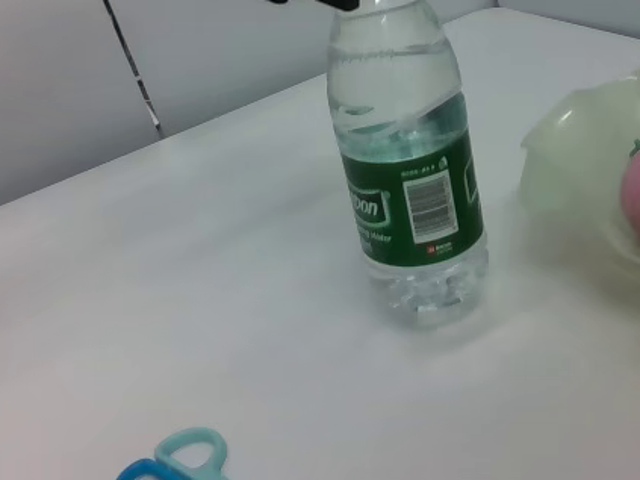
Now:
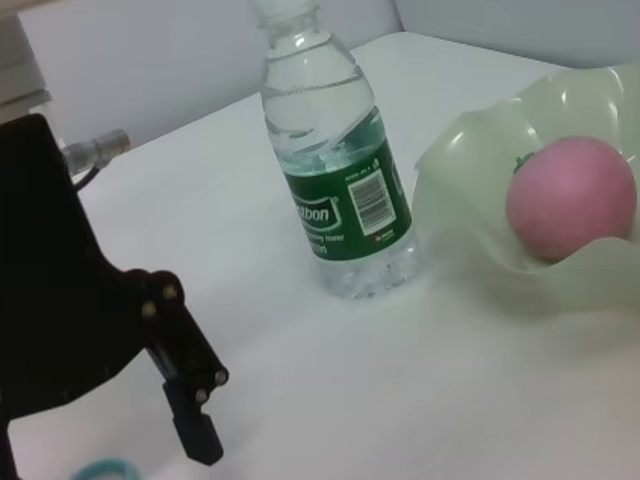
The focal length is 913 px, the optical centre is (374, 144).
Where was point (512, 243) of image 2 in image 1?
[625, 230]
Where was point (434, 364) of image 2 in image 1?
[540, 353]
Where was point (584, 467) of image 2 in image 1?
out of view
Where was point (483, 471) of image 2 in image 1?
[597, 472]
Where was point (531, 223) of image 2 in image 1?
out of view
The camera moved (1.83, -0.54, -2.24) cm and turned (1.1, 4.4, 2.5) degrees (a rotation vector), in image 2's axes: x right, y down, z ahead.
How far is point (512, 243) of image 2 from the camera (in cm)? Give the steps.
In image 1: (625, 230)
Lens distortion: small
With the camera's turn undone = (625, 230) rotated by (-1.1, -4.4, -2.5) degrees = (555, 237)
Shift in x = 555 - 512 = 43 px
Pixels from centre = 555 - 374 = 181 px
Depth = (focal length × move right - pixels from centre × move ahead) / shift = (913 × 1.83 - 181 × (-2.24)) / 43 = (1670.79 - (-405.44)) / 43 = 2076.23 / 43 = 48.3 cm
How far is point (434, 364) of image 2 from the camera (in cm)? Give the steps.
In image 1: (540, 353)
Lens distortion: small
With the camera's turn undone = (540, 353) rotated by (-1.1, -4.4, -2.5) degrees = (478, 363)
Shift in x = 478 - 434 = 44 px
Pixels from centre = 478 - 374 = 104 px
Depth = (focal length × move right - pixels from centre × move ahead) / shift = (913 × 1.83 - 104 × (-2.24)) / 44 = (1670.79 - (-232.96)) / 44 = 1903.75 / 44 = 43.3 cm
